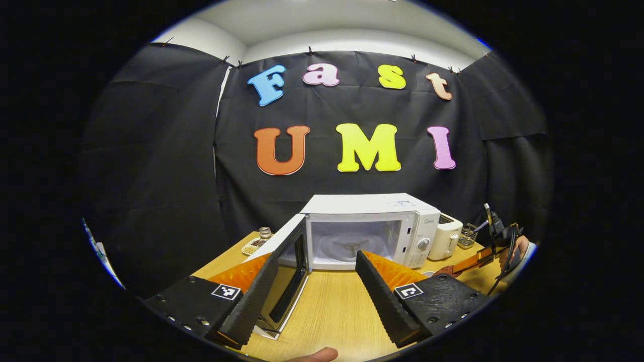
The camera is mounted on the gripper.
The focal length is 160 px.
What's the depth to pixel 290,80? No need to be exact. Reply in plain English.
Its depth is about 31 in.
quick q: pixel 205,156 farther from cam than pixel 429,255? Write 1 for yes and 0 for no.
1
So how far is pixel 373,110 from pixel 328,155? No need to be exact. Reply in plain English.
Straight line: 15 in.
